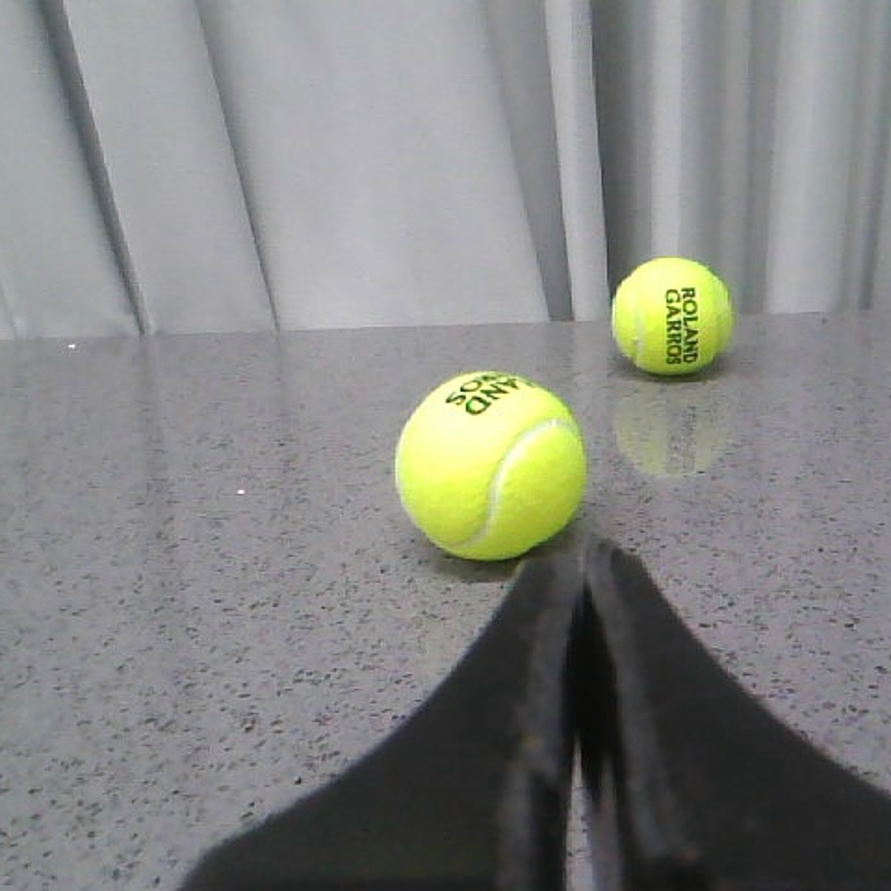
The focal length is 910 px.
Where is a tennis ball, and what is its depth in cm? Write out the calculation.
Pixel: (489, 453)
Edge pixels: (424, 532), (558, 398)
Span in pixels = √((558 - 424)² + (532 - 398)²) = 190 px
Real span ≈ 6.5 cm
Distance = focal length · real span / span in pixels = 910 · 6.5 / 190 = 31.1 cm
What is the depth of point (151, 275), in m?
0.649
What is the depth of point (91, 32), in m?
0.585
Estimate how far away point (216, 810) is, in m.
0.226
